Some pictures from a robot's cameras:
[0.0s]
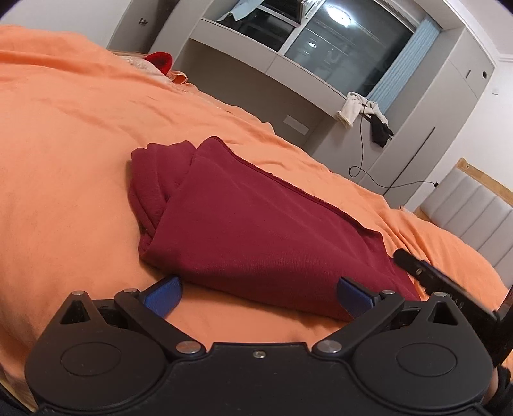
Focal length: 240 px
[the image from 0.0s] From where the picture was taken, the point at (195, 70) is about 6.1 feet away.
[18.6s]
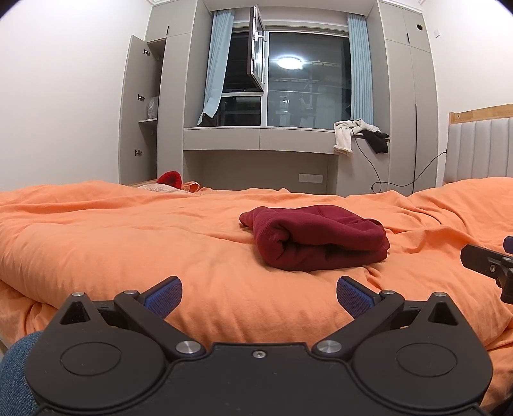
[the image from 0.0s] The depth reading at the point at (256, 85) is 6.4 feet.
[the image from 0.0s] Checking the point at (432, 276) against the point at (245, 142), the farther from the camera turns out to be the point at (245, 142).
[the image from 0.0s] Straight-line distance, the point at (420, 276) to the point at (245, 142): 1.4 feet.
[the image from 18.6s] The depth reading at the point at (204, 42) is 6.3 feet.
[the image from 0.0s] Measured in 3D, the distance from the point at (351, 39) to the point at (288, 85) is 4.2 feet.
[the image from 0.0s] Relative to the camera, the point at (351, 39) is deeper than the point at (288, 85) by 1.1 feet.
